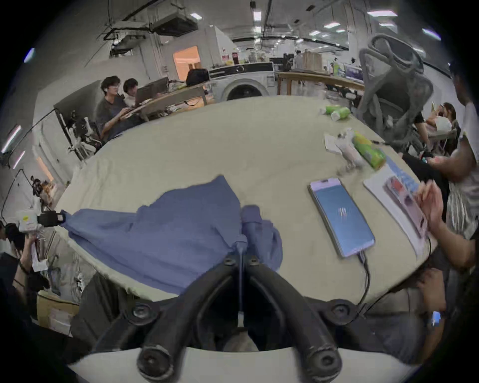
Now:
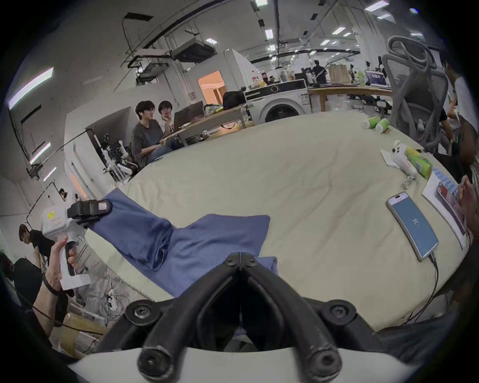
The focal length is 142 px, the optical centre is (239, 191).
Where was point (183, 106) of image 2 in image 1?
[152, 80]
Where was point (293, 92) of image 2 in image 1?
[259, 73]
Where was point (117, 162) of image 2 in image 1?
[81, 140]
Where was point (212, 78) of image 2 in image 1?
[189, 53]
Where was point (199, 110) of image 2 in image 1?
[163, 86]
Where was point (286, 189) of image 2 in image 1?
[207, 165]
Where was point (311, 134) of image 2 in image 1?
[258, 114]
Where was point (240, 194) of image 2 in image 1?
[168, 169]
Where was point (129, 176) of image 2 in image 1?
[93, 153]
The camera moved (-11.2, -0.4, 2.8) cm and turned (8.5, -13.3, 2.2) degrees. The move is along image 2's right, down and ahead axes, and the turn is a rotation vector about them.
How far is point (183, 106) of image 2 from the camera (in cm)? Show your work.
In image 1: (152, 80)
Lens distortion: too large to triangulate
Estimated depth ≈ 509.0 cm
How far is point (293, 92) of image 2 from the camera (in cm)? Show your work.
In image 1: (259, 73)
Lens distortion: too large to triangulate
Estimated depth ≈ 100.3 cm
